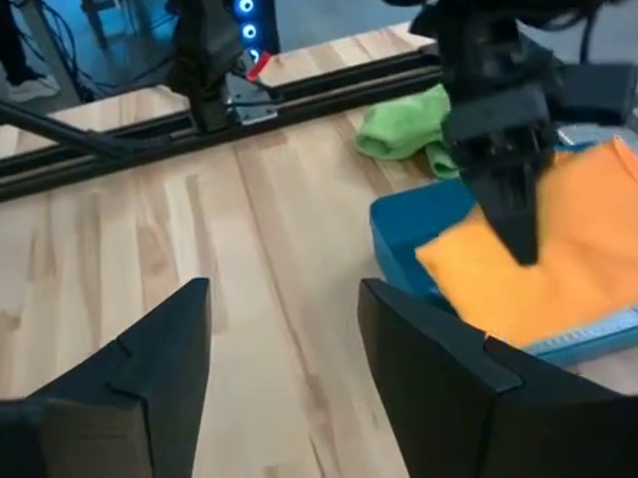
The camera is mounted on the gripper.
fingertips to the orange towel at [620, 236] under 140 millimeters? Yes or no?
no
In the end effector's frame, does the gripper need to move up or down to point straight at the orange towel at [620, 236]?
down
